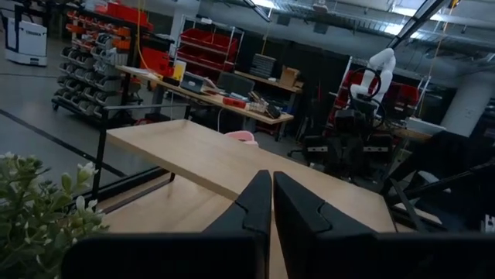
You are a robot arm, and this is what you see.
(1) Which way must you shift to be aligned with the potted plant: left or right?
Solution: left
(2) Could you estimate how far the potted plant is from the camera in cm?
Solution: 12.9
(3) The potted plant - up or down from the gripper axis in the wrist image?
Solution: down
